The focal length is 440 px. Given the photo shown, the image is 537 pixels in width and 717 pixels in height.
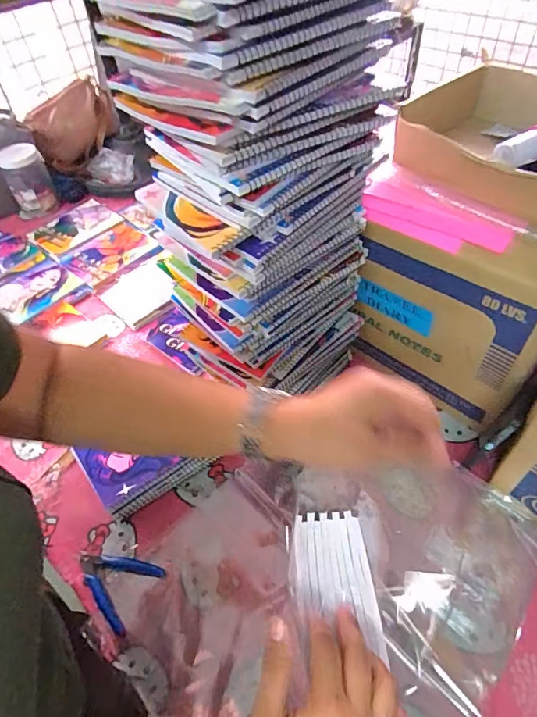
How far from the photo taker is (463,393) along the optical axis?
25.54 inches

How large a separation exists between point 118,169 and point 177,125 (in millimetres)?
944

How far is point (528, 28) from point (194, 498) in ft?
5.651

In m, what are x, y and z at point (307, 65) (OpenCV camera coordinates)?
(0.032, -0.240, 0.357)

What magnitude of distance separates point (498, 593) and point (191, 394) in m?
0.484

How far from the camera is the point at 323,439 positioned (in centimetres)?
31.2

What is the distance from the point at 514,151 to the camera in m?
0.547

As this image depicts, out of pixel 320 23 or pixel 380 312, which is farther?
pixel 380 312

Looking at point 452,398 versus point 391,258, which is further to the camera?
point 452,398

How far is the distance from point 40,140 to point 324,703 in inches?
53.43

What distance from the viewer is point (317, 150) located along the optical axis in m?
0.417

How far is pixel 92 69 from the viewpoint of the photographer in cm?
122.8

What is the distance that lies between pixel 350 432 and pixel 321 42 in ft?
1.028

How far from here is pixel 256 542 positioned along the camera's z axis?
61.0cm

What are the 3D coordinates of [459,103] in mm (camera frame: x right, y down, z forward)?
(289, -386, 661)

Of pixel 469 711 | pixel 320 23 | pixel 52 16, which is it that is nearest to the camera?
pixel 320 23

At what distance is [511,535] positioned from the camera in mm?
589

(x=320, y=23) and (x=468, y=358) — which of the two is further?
(x=468, y=358)

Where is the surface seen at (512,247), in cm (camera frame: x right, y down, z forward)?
(27.3, -12.4, 48.7)

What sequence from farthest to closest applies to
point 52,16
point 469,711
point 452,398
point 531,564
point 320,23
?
point 52,16 > point 452,398 > point 531,564 > point 469,711 > point 320,23

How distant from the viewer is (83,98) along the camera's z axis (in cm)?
117.2

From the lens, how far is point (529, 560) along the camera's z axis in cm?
56.6

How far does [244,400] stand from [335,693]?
0.206 m
